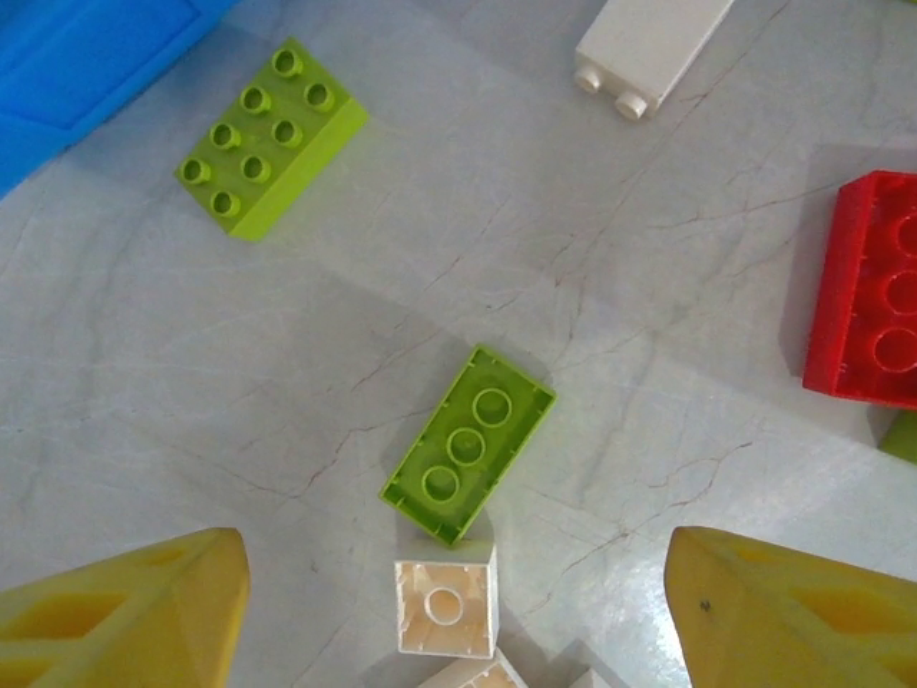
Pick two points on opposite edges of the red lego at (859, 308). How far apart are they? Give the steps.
Actual size ≈ 6.3 cm
Edge pixels: (859, 178), (859, 400)
Apparent size = 400 − 178 = 222 px
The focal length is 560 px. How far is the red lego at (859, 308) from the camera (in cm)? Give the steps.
Depth = focal length × actual size / apparent size = 560 × 6.3 / 222 = 15.9 cm
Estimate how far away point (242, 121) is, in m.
0.189
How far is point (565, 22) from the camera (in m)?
0.189
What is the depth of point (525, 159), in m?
0.193
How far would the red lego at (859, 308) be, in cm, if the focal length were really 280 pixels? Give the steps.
Depth = focal length × actual size / apparent size = 280 × 6.3 / 222 = 7.9 cm
